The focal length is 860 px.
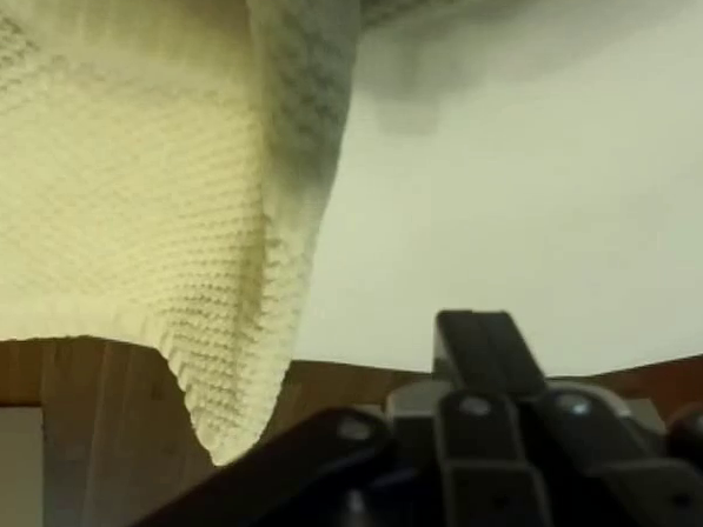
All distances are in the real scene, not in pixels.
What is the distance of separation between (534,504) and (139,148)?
0.158 meters

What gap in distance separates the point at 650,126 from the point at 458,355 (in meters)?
0.133

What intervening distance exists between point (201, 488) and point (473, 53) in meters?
0.147

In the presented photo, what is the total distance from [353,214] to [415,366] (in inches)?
3.43

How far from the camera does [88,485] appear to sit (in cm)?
208.6

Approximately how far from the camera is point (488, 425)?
12.3 cm

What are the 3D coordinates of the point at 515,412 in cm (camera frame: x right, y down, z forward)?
(2.4, 2.2, 12.8)

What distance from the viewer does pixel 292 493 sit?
0.344ft

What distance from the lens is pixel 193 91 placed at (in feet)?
0.678

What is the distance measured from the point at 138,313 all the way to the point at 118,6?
11.6cm

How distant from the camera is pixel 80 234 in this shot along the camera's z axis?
24.7 centimetres

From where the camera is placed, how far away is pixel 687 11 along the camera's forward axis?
0.710 feet

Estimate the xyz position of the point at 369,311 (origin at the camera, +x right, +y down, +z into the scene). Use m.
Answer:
(0.006, 0.016, 0.294)

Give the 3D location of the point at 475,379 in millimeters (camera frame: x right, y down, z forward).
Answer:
(20, 19, 139)

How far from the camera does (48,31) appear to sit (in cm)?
19.3

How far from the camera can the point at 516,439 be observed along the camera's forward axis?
0.119m

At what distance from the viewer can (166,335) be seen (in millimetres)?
278
